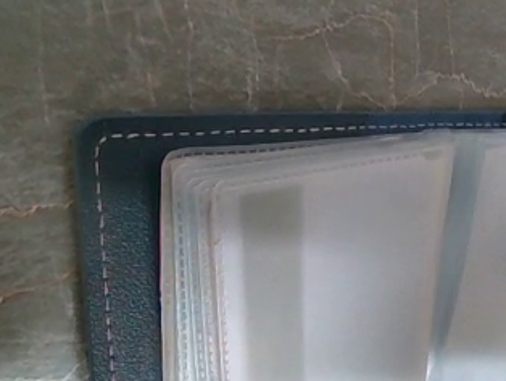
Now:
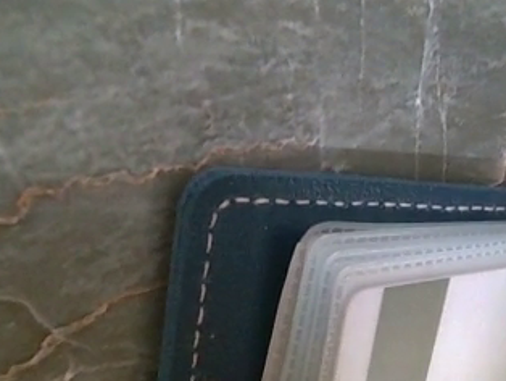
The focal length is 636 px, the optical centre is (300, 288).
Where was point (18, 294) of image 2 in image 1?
out of view
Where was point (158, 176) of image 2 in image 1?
[37, 211]
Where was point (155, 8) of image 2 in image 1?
[29, 104]
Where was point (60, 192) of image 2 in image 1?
out of view
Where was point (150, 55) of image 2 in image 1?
[27, 133]
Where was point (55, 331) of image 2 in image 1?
out of view
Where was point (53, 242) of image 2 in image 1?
out of view
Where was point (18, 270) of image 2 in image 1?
out of view
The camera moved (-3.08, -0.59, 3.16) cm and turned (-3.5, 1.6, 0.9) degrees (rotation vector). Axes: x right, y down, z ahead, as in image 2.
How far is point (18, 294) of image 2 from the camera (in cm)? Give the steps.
In image 1: out of view, so can't triangulate
Depth by eye ≈ 6.6 cm
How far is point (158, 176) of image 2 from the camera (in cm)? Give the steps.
In image 1: (37, 211)
Lens distortion: small
Corrected for the turn = (37, 211) rotated by (3.5, -1.6, -0.9) degrees = (12, 174)
Parallax in x = 12 − 158 = -146 px
Pixels from centre = 12 − 300 = -288 px
Depth = (focal length × move right − pixels from centre × move ahead) ÷ parallax = (636 × (-3.08) − (-288) × 3.16) ÷ (-146) = (-1958.88 − (-910.08)) ÷ (-146) = -1048.8 ÷ (-146) = 7.2 cm
